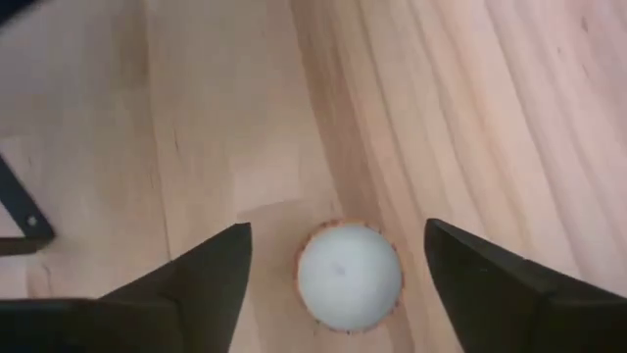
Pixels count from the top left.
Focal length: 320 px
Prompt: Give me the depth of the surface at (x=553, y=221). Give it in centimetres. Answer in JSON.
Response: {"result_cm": 20.6}

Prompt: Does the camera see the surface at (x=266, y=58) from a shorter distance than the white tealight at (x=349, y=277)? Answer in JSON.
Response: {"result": false}

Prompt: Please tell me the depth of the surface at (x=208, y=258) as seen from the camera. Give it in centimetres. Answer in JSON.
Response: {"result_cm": 7.2}

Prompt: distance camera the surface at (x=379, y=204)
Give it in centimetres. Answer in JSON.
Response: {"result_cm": 20.8}

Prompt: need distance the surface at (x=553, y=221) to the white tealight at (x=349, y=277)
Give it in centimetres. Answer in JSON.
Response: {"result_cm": 14.5}

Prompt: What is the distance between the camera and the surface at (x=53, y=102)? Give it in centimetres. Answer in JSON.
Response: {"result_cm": 22.4}

